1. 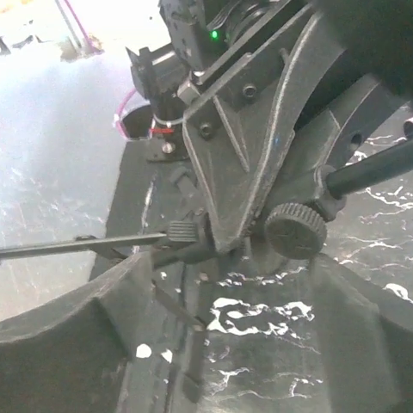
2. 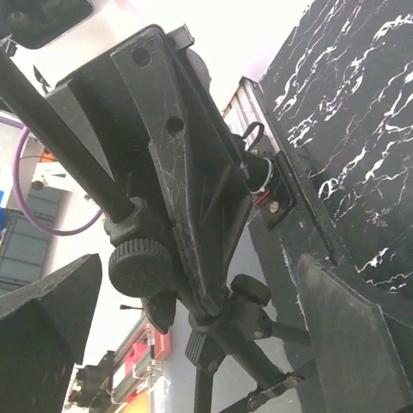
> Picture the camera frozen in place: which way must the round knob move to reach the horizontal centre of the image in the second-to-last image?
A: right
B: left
B: left
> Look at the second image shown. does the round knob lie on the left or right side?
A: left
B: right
A: left
